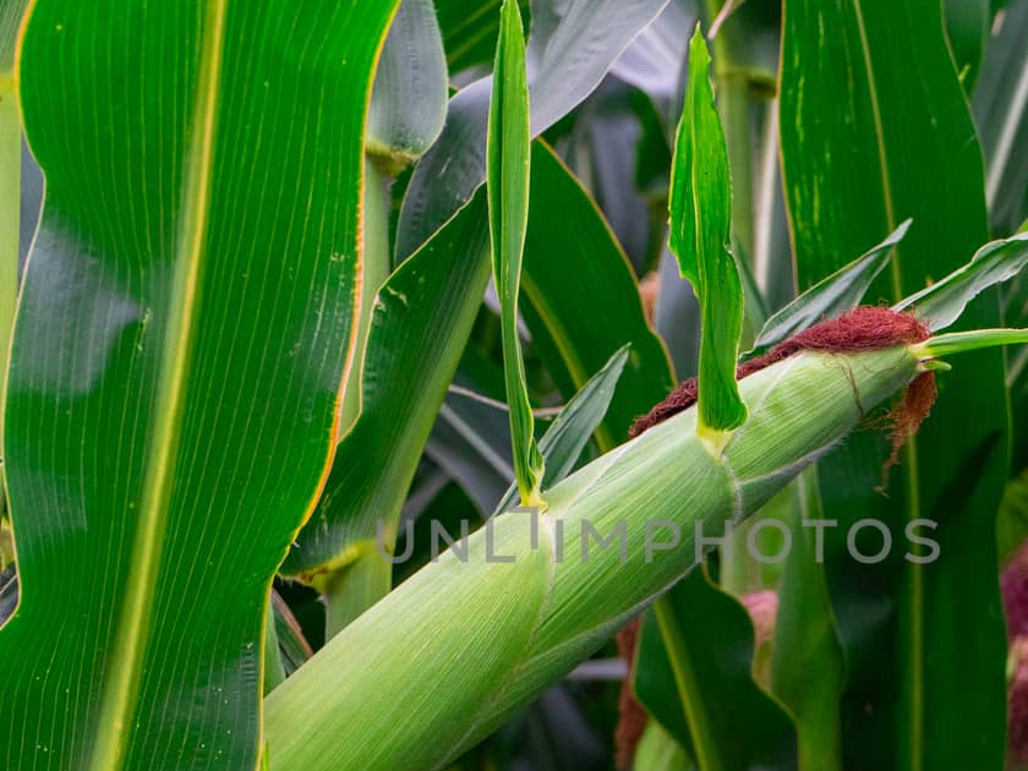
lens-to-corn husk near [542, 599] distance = 23.8 inches.
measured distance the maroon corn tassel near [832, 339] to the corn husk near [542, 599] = 4.9 inches.
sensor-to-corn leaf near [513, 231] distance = 23.1 inches.
